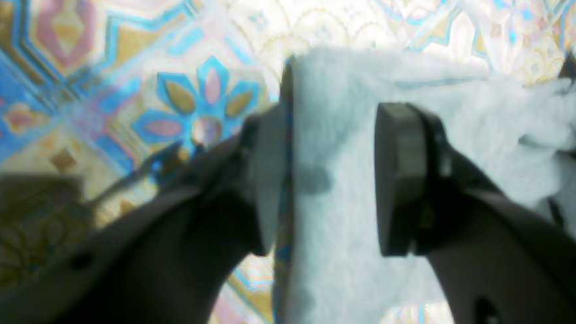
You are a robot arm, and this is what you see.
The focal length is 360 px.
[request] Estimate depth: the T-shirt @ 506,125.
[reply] It's roughly 26.1 cm from the lens.
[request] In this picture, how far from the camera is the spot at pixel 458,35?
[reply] The spot at pixel 458,35 sits about 26.5 cm away.
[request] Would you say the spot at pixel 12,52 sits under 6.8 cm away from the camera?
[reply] no
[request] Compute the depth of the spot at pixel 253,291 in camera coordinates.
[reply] I'd say 21.5 cm.
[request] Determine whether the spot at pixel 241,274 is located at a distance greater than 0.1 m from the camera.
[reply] yes
